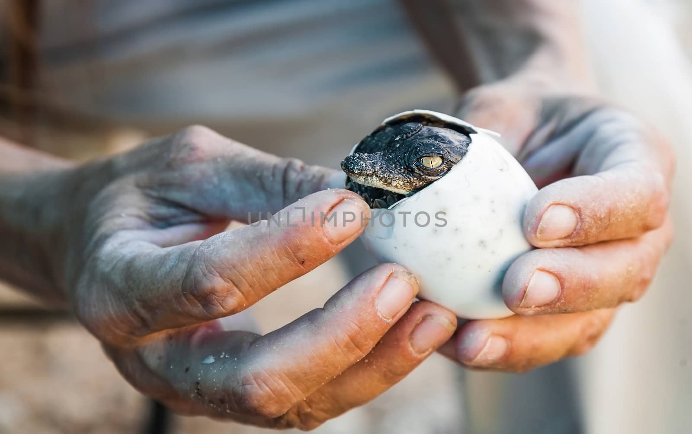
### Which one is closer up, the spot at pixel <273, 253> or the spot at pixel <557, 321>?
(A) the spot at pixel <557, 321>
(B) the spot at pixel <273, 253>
B

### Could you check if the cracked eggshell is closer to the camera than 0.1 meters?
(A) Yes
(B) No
B

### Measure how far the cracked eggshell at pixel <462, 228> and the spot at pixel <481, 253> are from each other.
0.01 meters

